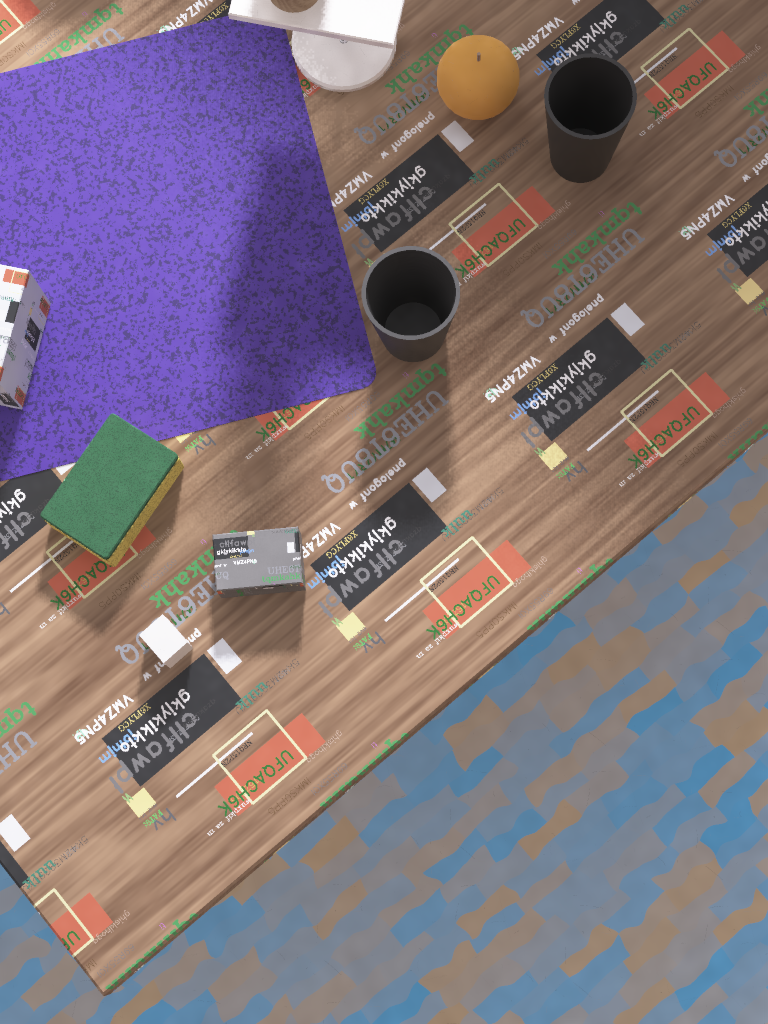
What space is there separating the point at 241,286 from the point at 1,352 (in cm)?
19.2

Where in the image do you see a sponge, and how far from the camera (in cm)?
(112,490), 127.9 cm

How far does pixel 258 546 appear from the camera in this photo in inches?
50.00

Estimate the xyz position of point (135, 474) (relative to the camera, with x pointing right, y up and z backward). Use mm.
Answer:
(-179, 27, -1281)

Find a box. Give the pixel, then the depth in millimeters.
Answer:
(259, 562), 1268 millimeters

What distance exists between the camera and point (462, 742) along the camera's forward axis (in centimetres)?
189.7

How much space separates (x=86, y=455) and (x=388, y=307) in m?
0.248

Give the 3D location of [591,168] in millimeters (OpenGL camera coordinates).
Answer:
(154, 255, -1320)

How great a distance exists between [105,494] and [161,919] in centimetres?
30.3

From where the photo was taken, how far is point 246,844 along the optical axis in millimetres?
1259

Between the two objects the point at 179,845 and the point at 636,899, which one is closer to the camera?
the point at 179,845

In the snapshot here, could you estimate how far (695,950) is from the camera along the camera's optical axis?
1844 mm

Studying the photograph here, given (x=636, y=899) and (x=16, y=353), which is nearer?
(x=16, y=353)

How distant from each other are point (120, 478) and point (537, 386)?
31.4 centimetres

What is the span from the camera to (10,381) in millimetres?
1287

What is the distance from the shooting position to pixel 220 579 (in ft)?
4.153

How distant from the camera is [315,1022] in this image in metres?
1.842

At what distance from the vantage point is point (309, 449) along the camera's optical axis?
1317 mm
